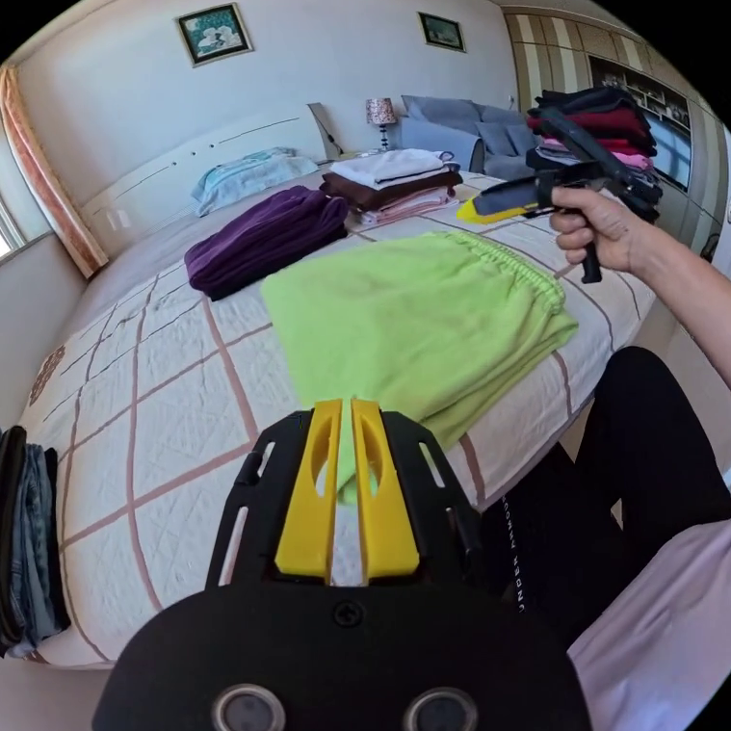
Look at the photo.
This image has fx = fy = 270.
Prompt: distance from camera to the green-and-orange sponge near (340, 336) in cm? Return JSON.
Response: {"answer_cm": null}

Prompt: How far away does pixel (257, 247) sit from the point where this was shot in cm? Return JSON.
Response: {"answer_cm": 54.1}

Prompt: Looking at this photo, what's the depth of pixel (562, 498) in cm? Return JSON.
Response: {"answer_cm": 33.9}

